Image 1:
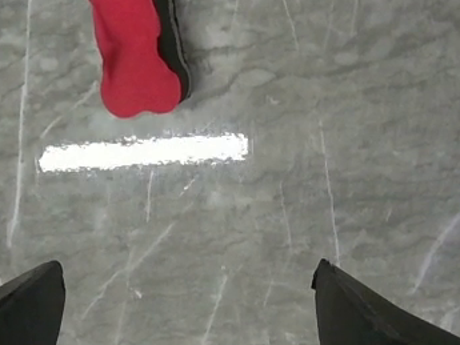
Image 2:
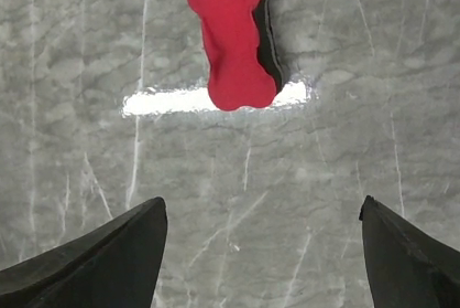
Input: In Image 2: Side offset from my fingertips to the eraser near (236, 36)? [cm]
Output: left by 1.6 cm
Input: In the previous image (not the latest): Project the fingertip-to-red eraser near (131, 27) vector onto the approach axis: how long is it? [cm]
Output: 12.0 cm
